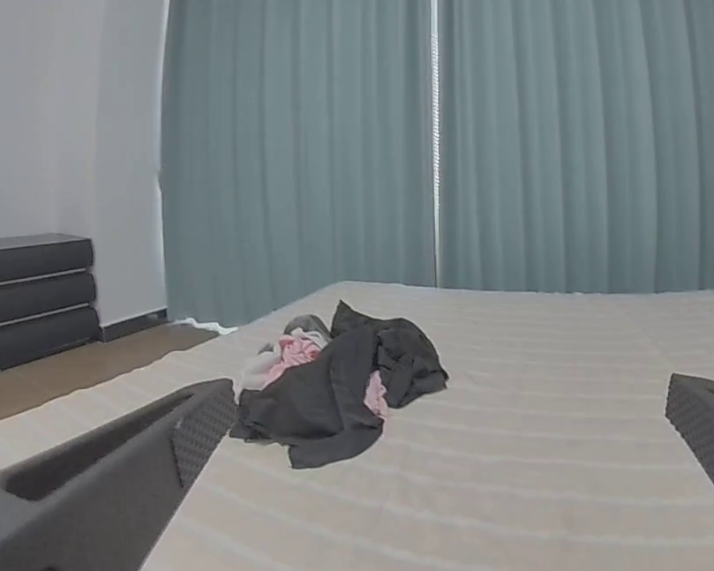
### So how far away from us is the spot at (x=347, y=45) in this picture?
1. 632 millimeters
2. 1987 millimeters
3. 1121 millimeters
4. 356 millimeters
2.

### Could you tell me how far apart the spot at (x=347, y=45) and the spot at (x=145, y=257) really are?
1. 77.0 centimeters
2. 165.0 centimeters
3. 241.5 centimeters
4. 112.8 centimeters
2.

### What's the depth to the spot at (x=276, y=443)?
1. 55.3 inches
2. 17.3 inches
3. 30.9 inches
3.

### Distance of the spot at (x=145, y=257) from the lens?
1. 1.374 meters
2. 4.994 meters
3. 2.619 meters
3.

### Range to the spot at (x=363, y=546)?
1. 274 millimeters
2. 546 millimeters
2.

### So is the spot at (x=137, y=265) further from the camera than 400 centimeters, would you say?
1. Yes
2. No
2.

